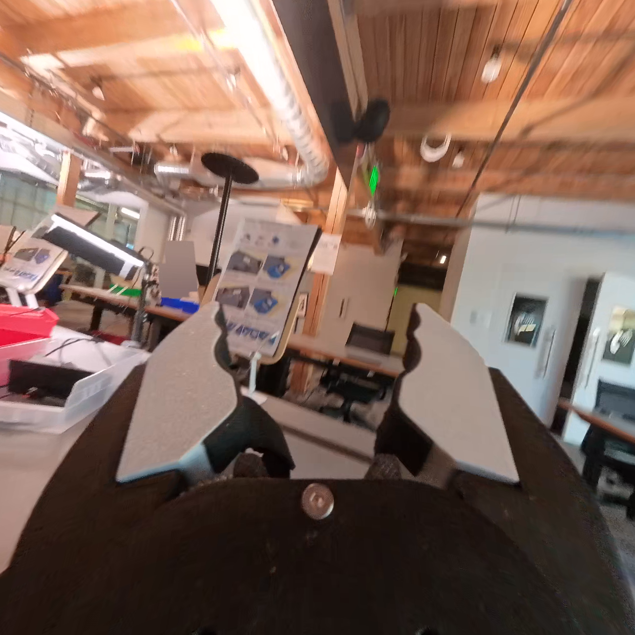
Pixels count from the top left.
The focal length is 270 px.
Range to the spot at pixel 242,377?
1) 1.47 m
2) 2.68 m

2

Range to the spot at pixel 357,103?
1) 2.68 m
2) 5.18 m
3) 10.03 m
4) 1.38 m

1

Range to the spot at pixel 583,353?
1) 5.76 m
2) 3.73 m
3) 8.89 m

2

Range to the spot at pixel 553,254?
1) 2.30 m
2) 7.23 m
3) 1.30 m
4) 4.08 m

4

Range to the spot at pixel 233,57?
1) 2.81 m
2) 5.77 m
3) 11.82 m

1

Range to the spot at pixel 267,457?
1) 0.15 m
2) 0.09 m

1

